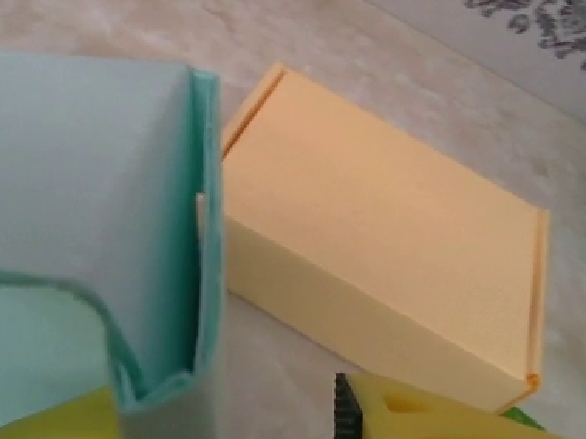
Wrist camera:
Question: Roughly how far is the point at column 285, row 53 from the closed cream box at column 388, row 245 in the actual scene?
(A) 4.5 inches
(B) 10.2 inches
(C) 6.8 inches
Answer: C

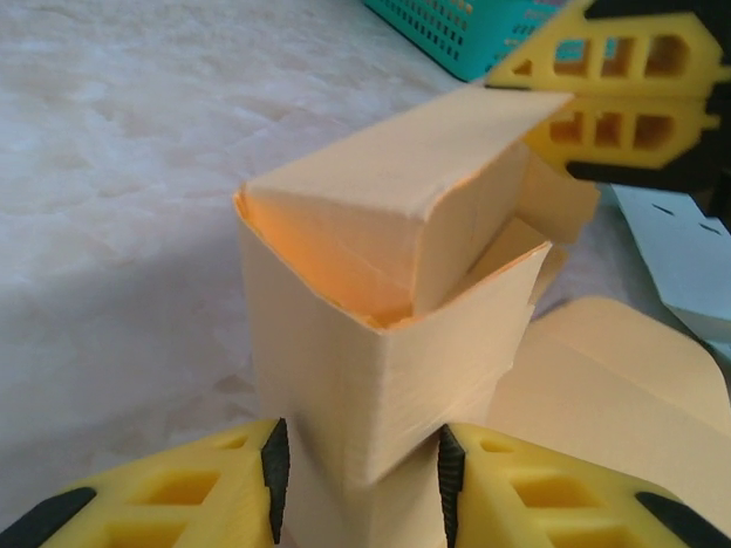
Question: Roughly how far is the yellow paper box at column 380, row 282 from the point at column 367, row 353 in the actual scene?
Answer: 0.5 inches

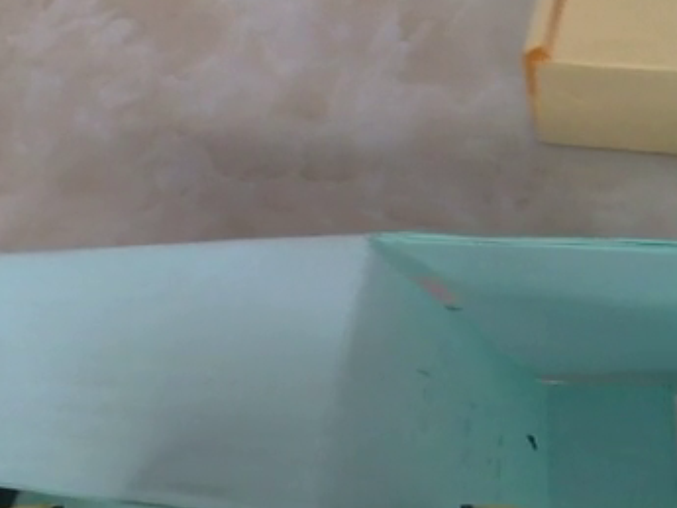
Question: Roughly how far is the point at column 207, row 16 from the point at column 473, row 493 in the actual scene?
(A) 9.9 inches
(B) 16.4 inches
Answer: A

